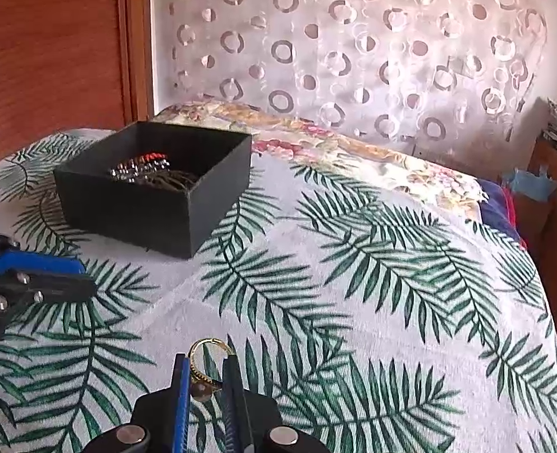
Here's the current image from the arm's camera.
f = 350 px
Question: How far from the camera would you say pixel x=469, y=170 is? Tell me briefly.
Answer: About 1.93 m.

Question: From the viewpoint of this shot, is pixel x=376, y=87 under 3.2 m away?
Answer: Yes.

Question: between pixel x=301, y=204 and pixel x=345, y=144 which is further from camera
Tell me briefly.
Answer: Looks like pixel x=345, y=144.

